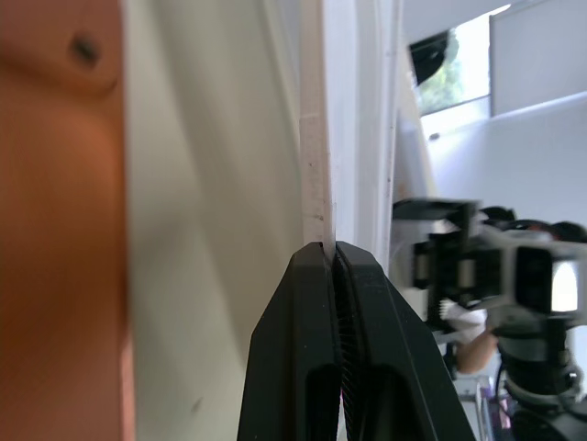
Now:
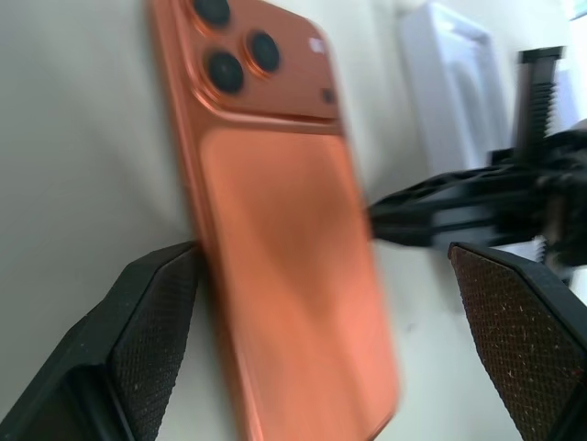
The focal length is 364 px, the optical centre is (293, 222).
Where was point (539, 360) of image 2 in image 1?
on the gripper
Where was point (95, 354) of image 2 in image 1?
on the gripper
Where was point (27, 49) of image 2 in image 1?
out of view
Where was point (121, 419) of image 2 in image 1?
on the gripper
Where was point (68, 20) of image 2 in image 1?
out of view
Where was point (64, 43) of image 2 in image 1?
out of view
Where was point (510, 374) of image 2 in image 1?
on the gripper
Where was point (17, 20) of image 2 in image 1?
out of view
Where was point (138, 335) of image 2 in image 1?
on the gripper
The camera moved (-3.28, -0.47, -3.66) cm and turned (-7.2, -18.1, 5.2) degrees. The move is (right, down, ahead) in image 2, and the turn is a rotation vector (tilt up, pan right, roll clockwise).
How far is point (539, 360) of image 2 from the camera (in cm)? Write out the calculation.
In image 1: it moves with the camera, so can't triangulate
Estimated depth ≈ 6.4 cm
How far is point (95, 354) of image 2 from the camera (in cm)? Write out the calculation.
In image 1: it moves with the camera, so can't triangulate
Estimated depth ≈ 5.6 cm
